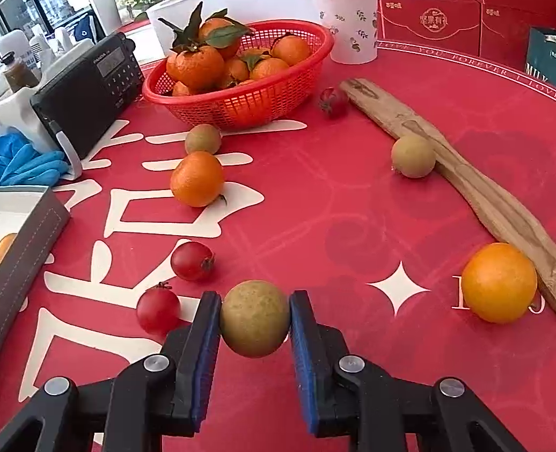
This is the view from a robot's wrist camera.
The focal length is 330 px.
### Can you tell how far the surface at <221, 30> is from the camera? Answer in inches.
About 9.5in.

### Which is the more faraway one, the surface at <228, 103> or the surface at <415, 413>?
The surface at <228, 103>.

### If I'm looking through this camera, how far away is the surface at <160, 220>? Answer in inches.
About 8.4in.

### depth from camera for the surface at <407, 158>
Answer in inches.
About 7.1in.

